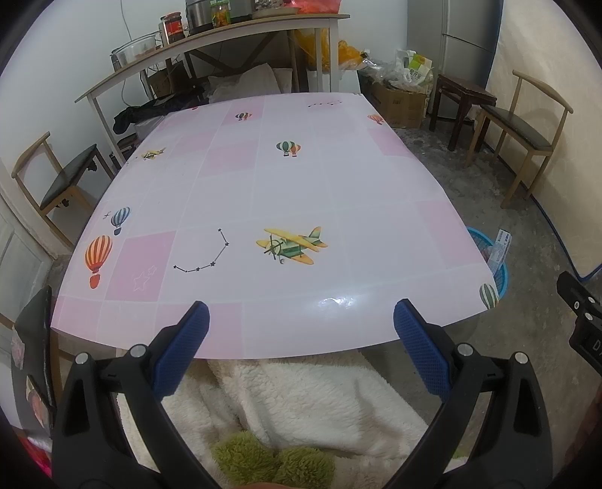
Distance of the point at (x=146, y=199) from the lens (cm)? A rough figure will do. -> around 31 cm
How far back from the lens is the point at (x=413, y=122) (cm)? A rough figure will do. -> around 130 cm
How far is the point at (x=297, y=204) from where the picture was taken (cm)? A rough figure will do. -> around 27 cm
